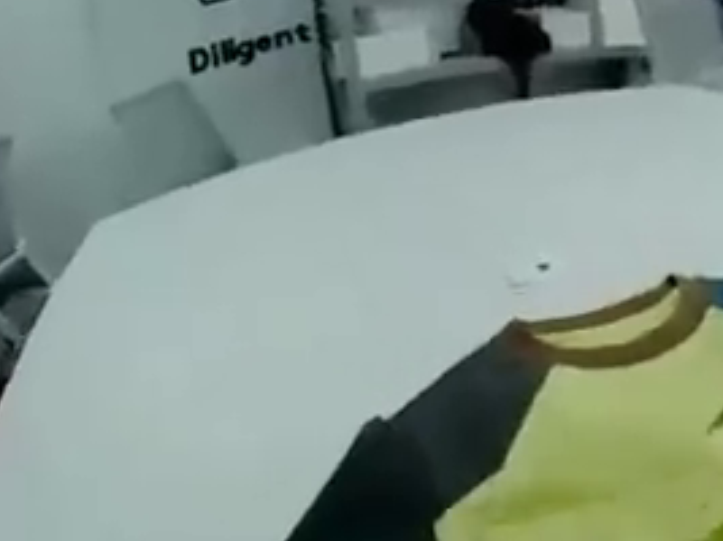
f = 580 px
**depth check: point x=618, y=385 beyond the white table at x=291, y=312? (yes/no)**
no

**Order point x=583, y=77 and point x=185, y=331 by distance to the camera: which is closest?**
point x=185, y=331

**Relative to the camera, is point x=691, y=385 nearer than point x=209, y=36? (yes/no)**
yes

